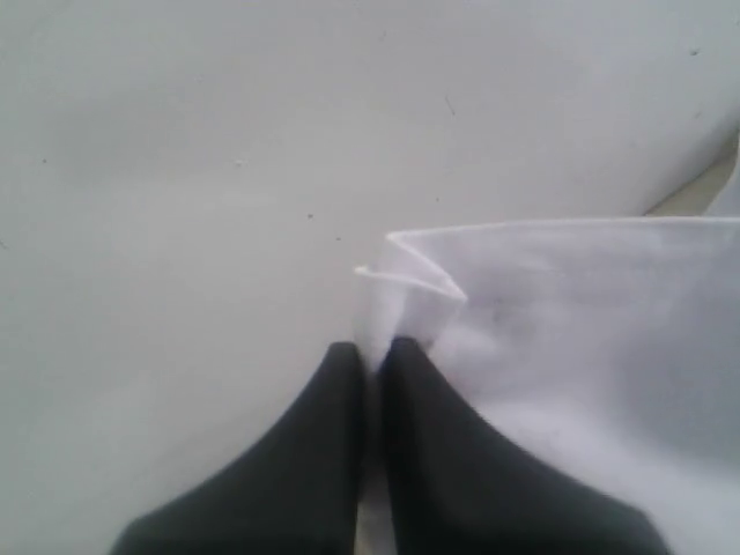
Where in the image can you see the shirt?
(578, 335)

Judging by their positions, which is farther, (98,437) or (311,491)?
(98,437)

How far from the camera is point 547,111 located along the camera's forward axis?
0.21 meters

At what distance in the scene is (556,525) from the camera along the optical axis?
0.165 ft

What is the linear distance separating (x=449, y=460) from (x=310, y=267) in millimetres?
154

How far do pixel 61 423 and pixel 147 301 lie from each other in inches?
2.46

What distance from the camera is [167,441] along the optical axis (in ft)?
0.80

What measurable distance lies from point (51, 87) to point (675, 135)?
0.779 ft

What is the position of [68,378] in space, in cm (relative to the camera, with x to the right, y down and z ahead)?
(-10.7, 4.5, 20.5)

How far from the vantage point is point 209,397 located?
0.773 feet

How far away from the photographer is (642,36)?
0.673ft

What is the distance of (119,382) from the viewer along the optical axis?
0.698ft

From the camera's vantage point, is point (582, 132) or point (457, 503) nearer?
point (457, 503)

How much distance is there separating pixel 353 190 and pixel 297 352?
77 millimetres

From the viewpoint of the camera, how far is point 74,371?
0.671 ft

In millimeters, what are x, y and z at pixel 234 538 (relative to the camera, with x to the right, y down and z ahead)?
(-11, 24, 49)

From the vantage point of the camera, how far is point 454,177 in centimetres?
21.5

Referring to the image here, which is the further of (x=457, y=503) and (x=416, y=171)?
(x=416, y=171)
